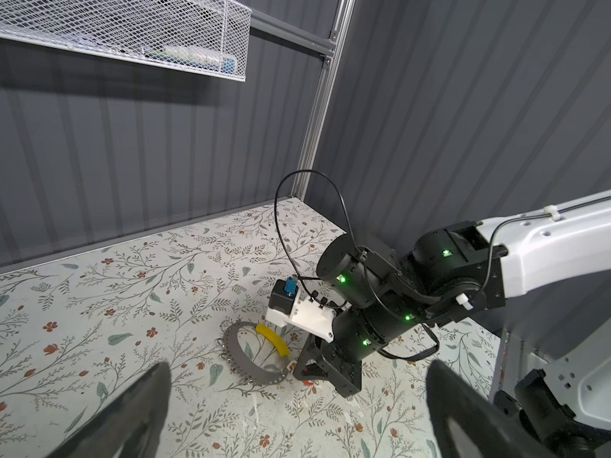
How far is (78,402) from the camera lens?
0.320m

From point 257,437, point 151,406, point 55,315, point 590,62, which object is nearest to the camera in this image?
point 151,406

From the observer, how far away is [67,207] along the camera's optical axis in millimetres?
485

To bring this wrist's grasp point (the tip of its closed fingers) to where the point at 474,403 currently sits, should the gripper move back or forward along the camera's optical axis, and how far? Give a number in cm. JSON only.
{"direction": "back", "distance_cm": 2.1}

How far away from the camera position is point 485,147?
60.3cm

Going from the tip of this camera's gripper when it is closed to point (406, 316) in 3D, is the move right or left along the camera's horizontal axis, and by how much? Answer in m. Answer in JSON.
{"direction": "right", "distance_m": 0.114}

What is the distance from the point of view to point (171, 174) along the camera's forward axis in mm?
609

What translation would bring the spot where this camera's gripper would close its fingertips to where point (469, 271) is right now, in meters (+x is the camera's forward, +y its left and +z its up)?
(0.159, -0.162, 0.013)

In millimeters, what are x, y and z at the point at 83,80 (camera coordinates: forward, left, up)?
(415, 372, 232)

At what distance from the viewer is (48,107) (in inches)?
15.75

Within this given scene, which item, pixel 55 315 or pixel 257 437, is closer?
pixel 257 437

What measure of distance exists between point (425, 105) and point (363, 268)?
22.52 inches

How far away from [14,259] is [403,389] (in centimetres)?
75.3

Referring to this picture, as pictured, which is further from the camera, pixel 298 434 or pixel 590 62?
pixel 590 62

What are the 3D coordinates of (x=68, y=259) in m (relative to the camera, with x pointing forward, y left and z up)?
(0.481, 0.459, -0.055)

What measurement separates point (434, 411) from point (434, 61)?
742 millimetres

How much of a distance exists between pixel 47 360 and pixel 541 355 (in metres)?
0.983

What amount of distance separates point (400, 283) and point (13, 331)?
54.0 cm

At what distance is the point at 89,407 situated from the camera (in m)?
0.318

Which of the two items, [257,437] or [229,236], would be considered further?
[229,236]

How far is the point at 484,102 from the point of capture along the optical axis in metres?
0.586

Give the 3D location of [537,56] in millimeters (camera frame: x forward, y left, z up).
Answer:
(517, -451, 315)

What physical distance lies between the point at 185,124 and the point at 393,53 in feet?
1.829

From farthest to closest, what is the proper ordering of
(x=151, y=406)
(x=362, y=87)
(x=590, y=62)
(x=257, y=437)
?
(x=362, y=87)
(x=590, y=62)
(x=257, y=437)
(x=151, y=406)

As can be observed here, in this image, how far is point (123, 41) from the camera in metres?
0.343

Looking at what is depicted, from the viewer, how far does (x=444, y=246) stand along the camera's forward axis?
0.924ft

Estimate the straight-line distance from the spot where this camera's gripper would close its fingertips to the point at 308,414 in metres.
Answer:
0.359
